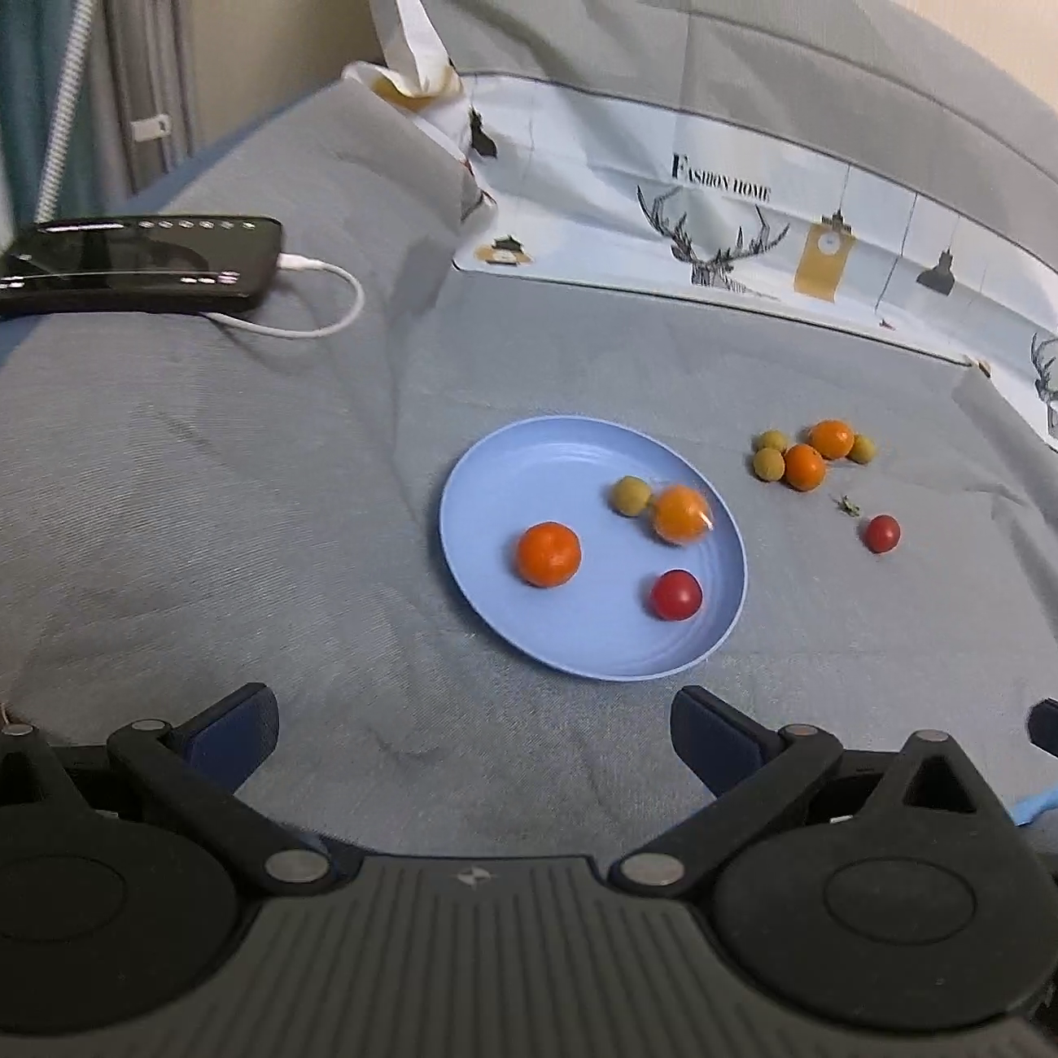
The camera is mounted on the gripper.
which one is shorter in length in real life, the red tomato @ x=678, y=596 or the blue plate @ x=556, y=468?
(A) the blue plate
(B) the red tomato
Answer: (B)
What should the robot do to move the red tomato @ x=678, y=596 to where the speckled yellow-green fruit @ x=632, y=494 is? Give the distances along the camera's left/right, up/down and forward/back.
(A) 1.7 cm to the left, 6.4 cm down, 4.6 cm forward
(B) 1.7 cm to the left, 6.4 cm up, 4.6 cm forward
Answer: (B)
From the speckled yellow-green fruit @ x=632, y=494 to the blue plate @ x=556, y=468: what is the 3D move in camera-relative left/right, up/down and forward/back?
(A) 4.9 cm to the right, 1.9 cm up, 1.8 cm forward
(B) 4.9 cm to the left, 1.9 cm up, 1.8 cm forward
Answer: (B)
